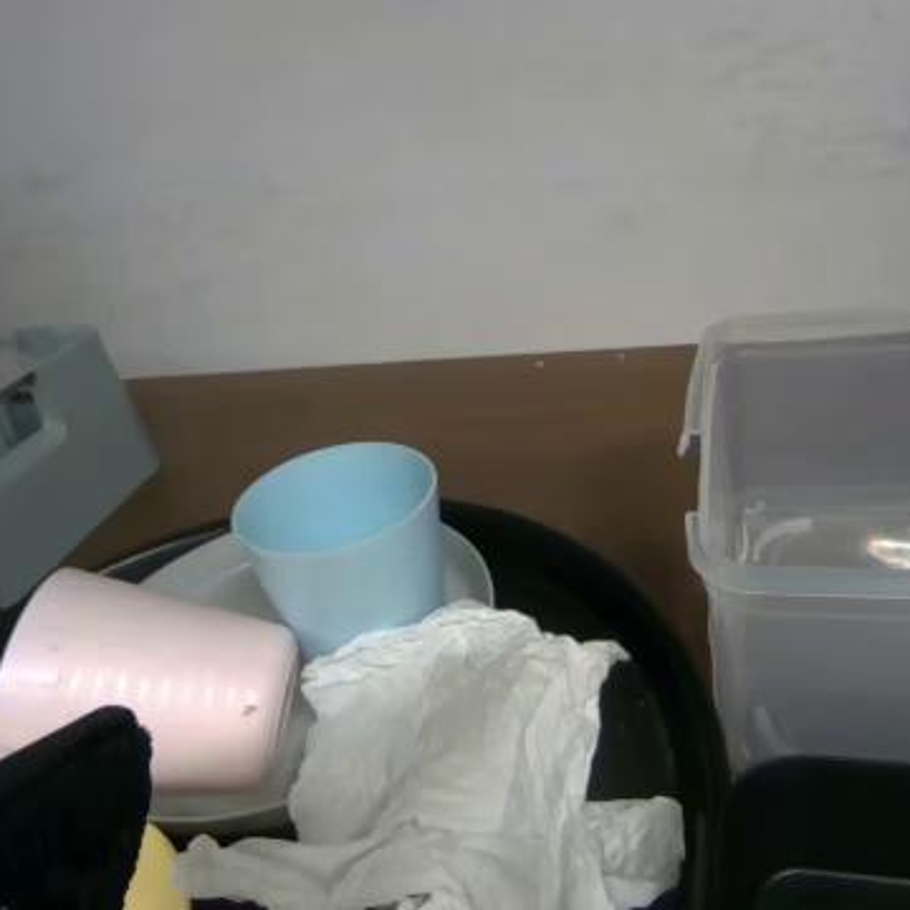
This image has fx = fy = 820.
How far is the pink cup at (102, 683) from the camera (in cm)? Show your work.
True span ≈ 9.5 cm
Edges: (3, 659), (280, 728)
Span in the image = √((280 − 3)² + (728 − 659)²) = 285 px
Depth = focal length × true span / span in the image = 820 × 9.5 / 285 = 27.3 cm
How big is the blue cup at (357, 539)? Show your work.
True span ≈ 7.1 cm
Edges: (257, 575), (438, 510)
Span in the image = √((438 − 257)² + (575 − 510)²) = 192 px
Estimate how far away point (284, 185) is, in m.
0.609
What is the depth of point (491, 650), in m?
0.289
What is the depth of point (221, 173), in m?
0.612
